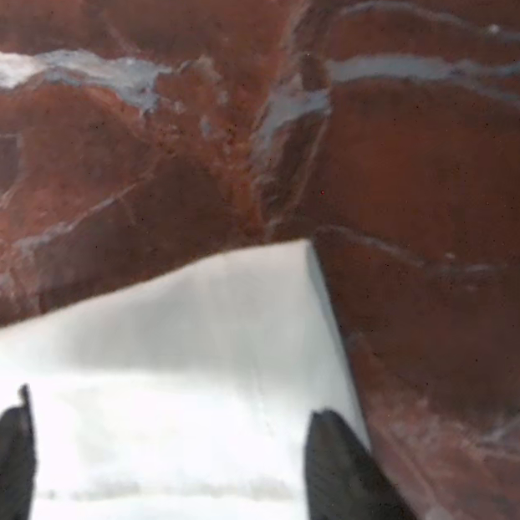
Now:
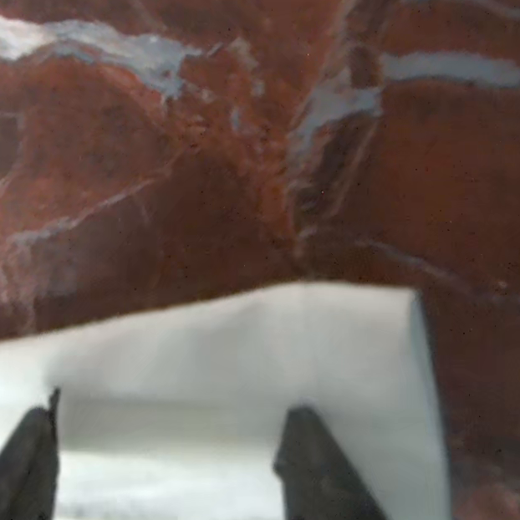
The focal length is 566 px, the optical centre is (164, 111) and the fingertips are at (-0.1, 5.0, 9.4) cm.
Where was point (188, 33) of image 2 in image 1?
[159, 54]
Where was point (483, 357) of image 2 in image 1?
[438, 323]
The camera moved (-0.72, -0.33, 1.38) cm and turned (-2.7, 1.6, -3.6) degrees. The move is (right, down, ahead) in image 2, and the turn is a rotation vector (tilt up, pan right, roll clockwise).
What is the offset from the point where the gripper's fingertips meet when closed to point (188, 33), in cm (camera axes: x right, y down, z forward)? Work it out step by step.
In image 1: (159, 54)
Lens distortion: small
Corrected for the turn = (159, 54) rotated by (2.7, -1.6, 3.6) degrees = (148, 26)
Shift in x = 148 - 188 = -40 px
Pixels from centre = 148 - 164 = -16 px
Depth = (focal length * move right - pixels from centre * move ahead) / shift = (566 * (-0.72) - (-16) * 1.38) / (-40) = (-407.52 - (-22.08)) / (-40) = -385.44 / (-40) = 9.6 cm
Right of the camera = (x - centre x) * depth / focal length = (188 - 164) * 9.6 / 566 = 0.4 cm
Down from the camera = (y - centre y) * depth / focal length = (33 - 111) * 9.6 / 566 = -1.3 cm
From the fingertips = (right, down, depth) - fingertips = (0.4, -1.3, 9.6) - (-0.1, 5.0, 9.4) = (0.5, -6.3, 0.2) cm
Would the fingertips close on that exact spot? no
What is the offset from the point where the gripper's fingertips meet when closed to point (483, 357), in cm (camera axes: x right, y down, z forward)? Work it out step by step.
In image 1: (438, 323)
Lens distortion: small
Corrected for the turn = (438, 323) rotated by (2.7, -1.6, 3.6) degrees = (402, 306)
Shift in x = 402 - 483 = -81 px
Pixels from centre = 402 - 164 = 238 px
Depth = (focal length * move right - pixels from centre * move ahead) / shift = (566 * (-0.72) - 238 * 1.38) / (-81) = (-407.52 - 328.44) / (-81) = -735.96 / (-81) = 9.1 cm
Right of the camera: about 5.1 cm
Down from the camera: about 3.7 cm
From the fingertips = (right, down, depth) - fingertips = (5.1, 3.7, 9.1) - (-0.1, 5.0, 9.4) = (5.2, -1.3, -0.3) cm
Would the fingertips close on that exact spot? no
